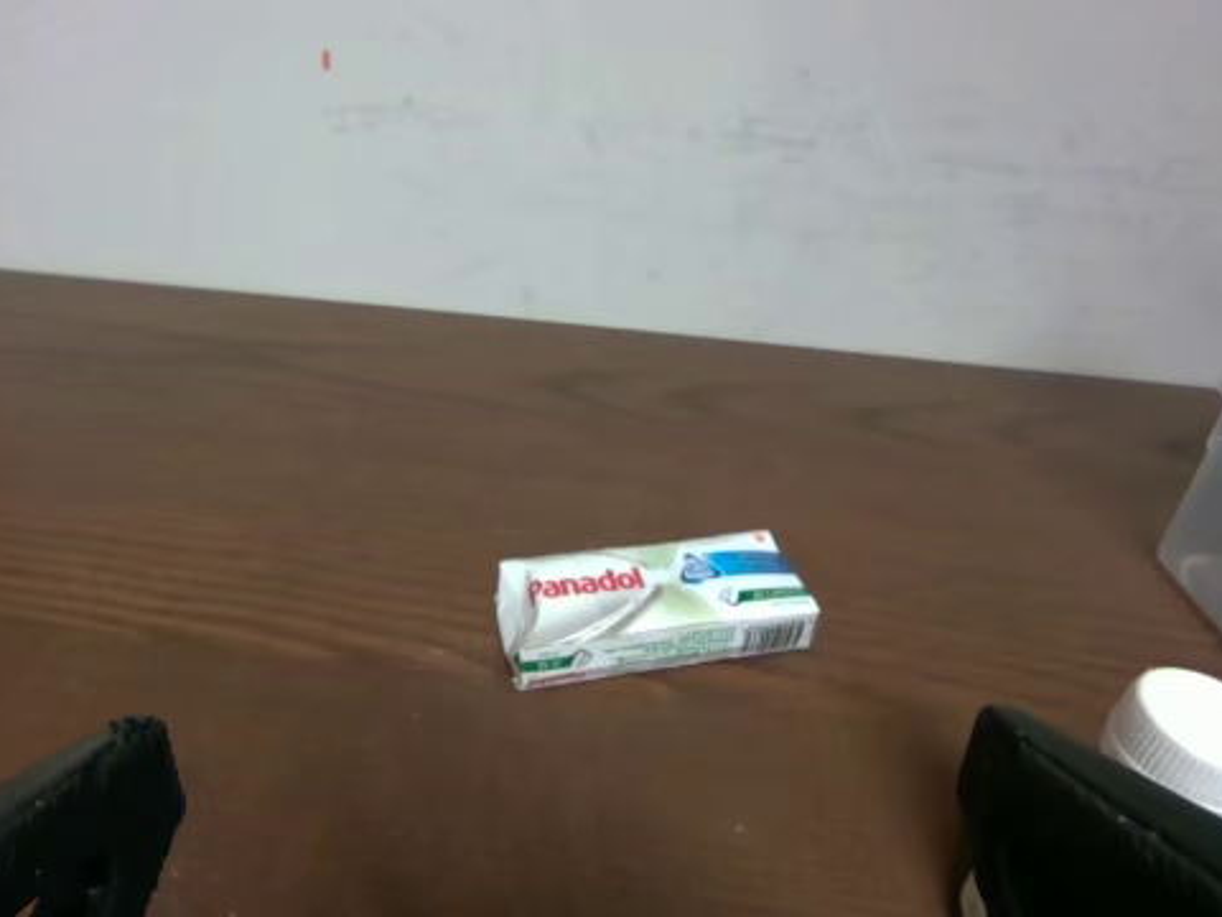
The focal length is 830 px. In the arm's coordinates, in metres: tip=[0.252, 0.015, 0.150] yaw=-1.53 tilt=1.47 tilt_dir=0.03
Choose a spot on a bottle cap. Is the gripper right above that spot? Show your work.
Bottle cap: at (1192, 734)
Spot straight below the gripper: below the image
Gap right in the image ≈ 0.143 m
Gap up in the image ≈ 0.055 m
Image right, in the arm's axes = (cos(yaw), sin(yaw)) = (cos(-1.53), sin(-1.53)) = (0.041, -0.999)
Image up, in the arm's axes = (-sin(yaw), cos(yaw)) = (0.999, 0.041)
Move = gap right * image right + gap up * image up = 0.143 * (0.041, -0.999) + 0.055 * (0.999, 0.041) = (0.061, -0.141) m
Target = tip + move = (0.252, 0.015) + (0.061, -0.141) = (0.313, -0.126) m
Distance to move = sqrt(0.061^2 + (-0.141)^2) = 0.154 m
Lined up (within 0.02 m)? 0.154 >= 0.02, so no
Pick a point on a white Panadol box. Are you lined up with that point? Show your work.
White Panadol box: at (622, 610)
Spot straight below the gripper: below the image
Gap right in the image ≈ 0.040 m
Gap up in the image ≈ 0.177 m
Image right, in the arm's axes = (cos(yaw), sin(yaw)) = (cos(-1.53), sin(-1.53)) = (0.041, -0.999)
Image up, in the arm's axes = (-sin(yaw), cos(yaw)) = (0.999, 0.041)
Move = gap right * image right + gap up * image up = 0.040 * (0.041, -0.999) + 0.177 * (0.999, 0.041) = (0.178, -0.033) m
Target = tip + move = (0.252, 0.015) + (0.178, -0.033) = (0.430, -0.018) m
Distance to move = sqrt(0.178^2 + (-0.033)^2) = 0.181 m
Lined up (within 0.02 m)? 0.181 >= 0.02, so no
